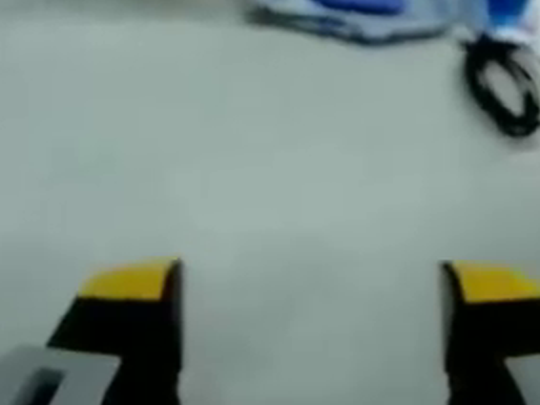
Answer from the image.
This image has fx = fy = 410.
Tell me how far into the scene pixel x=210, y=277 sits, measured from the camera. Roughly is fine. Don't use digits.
Eighteen centimetres.
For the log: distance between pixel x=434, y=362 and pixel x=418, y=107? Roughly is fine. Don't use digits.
Eighteen centimetres.
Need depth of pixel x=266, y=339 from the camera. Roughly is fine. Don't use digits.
Eighteen centimetres.
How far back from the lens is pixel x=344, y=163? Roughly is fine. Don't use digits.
Twenty-three centimetres.
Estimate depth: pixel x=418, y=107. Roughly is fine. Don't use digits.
Twenty-seven centimetres.
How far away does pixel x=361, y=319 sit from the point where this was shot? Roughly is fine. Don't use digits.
Twenty centimetres.
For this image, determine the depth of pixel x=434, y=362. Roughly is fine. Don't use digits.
Nineteen centimetres.
